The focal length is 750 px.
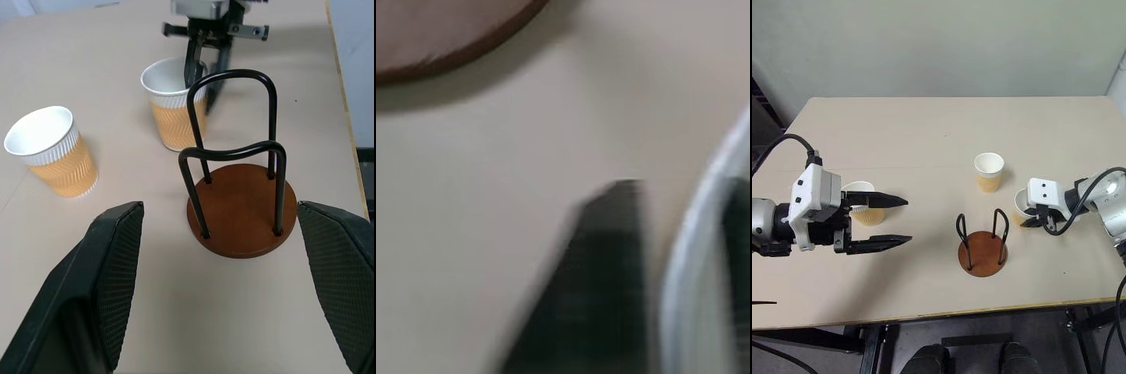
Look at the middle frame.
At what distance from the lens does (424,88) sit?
151 mm

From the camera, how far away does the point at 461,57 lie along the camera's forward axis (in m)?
0.149

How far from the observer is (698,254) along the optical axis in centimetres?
8.9

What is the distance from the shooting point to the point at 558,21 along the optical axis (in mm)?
155

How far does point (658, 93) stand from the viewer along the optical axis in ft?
0.506

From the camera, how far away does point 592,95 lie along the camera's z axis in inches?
6.05

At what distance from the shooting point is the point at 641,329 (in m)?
0.069
